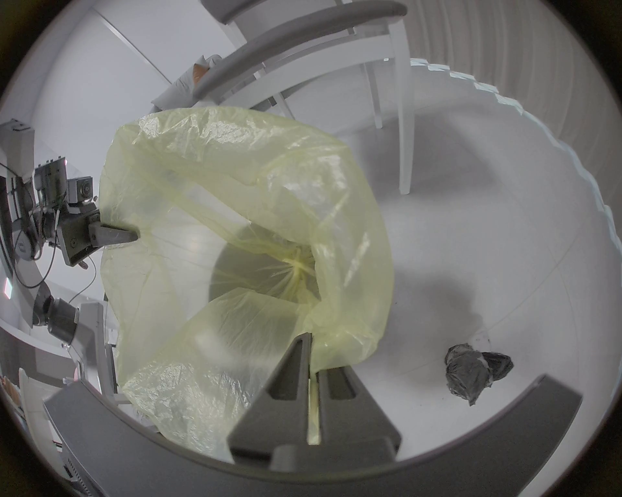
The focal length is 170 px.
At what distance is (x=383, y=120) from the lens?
0.588 m

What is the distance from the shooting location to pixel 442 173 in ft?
1.327

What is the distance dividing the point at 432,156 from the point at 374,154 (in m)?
0.201

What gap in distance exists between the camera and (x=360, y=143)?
22.78 inches

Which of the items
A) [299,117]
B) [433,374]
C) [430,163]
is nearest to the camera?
[433,374]

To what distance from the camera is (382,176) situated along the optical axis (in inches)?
19.04

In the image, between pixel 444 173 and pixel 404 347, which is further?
pixel 444 173

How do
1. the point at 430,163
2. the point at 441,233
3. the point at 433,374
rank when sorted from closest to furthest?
1. the point at 433,374
2. the point at 441,233
3. the point at 430,163

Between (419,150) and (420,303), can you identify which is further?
(419,150)

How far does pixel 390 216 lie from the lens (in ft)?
1.404

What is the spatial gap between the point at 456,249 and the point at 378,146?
0.451 m

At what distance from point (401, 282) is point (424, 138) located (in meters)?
0.537

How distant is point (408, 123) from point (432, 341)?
44.9cm

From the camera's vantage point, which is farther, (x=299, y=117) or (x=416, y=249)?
(x=299, y=117)

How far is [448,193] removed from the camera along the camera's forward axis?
0.377 meters

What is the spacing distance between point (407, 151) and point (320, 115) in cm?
72.5

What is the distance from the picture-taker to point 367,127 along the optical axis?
0.602 metres

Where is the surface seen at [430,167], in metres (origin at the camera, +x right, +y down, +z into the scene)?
(0.377, -0.256, 0.427)

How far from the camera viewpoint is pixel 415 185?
429mm

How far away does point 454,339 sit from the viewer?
10.35 inches

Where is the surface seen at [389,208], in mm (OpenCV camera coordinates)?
(222, -111, 436)

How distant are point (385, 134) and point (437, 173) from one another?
27.4 centimetres

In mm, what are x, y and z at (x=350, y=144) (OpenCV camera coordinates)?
(161, -418, 597)
